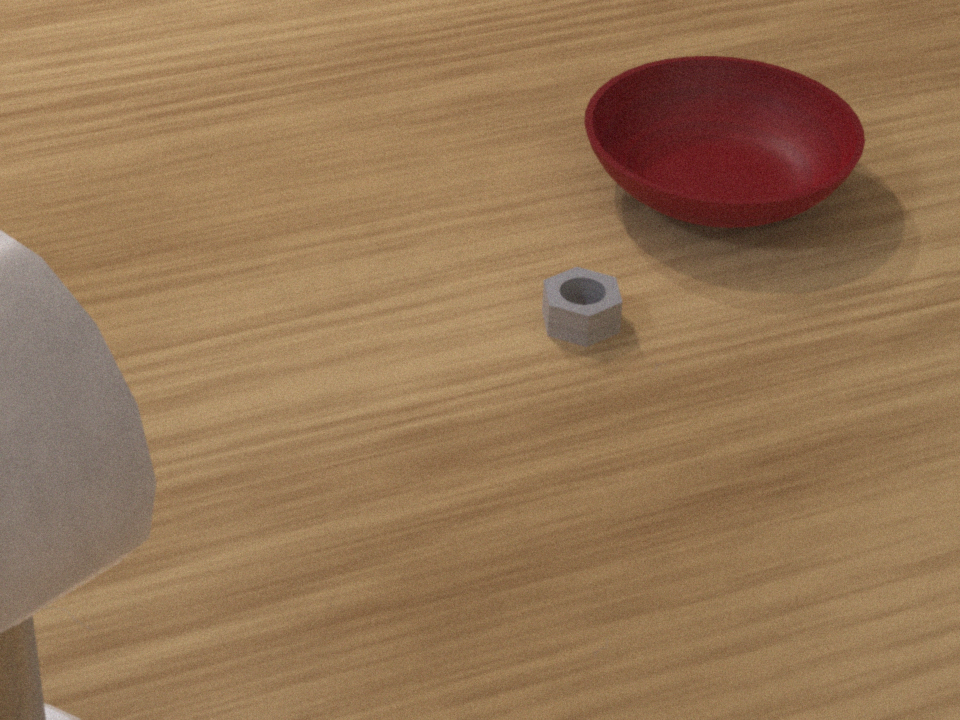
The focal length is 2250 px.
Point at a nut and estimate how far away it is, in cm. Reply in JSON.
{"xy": [581, 306], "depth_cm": 77.8}
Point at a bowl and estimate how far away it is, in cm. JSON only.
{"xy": [723, 139], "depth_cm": 88.4}
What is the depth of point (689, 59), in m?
0.887
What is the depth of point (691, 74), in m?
0.888
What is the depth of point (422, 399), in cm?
75.6
